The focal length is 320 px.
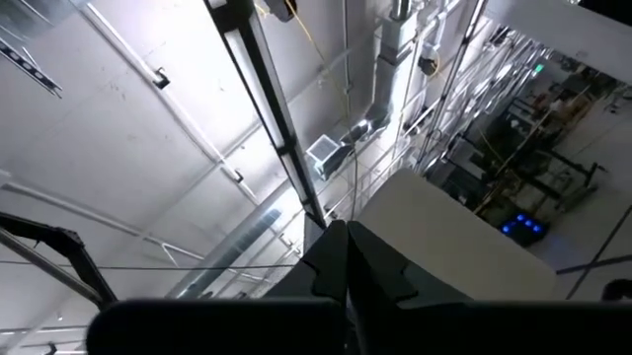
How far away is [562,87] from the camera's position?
14.124ft

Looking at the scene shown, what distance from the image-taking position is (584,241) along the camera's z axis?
3.34 meters

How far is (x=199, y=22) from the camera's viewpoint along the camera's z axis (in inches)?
74.21

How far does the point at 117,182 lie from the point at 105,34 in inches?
36.96

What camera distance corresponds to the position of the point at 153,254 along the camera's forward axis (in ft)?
8.78

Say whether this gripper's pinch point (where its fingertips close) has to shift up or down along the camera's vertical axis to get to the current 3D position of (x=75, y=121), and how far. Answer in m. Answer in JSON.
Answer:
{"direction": "up", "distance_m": 0.333}

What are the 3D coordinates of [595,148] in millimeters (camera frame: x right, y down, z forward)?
(3470, -383, 3944)

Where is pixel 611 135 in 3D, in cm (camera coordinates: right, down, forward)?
(359.1, -53.1, 386.6)

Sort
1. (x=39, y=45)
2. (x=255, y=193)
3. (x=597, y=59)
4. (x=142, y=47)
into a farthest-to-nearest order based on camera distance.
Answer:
(x=597, y=59), (x=255, y=193), (x=142, y=47), (x=39, y=45)

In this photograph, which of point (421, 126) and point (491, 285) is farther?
point (421, 126)

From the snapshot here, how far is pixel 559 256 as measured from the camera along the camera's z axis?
3451 millimetres

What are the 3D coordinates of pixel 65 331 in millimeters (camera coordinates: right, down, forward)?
(-1982, 1206, 2503)

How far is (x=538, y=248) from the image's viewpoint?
3.86 metres

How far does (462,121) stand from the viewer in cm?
491.9

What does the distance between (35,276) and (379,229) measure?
2567 mm

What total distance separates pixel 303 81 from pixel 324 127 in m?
0.69

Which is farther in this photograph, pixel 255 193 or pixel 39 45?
pixel 255 193

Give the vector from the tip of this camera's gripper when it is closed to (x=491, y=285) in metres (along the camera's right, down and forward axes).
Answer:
(0.209, 0.115, 0.290)

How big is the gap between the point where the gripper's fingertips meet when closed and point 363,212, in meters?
0.36

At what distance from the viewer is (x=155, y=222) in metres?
2.48

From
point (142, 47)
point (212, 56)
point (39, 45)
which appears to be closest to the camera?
point (39, 45)

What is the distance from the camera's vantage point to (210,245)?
10.286 ft

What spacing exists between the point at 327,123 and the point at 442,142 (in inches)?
96.30

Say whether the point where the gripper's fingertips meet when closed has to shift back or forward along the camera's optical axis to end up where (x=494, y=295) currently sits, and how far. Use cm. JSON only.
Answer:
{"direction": "forward", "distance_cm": 28.9}

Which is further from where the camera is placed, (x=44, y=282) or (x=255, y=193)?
(x=255, y=193)

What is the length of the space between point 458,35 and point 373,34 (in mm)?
1419

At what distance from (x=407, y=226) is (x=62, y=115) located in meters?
1.96
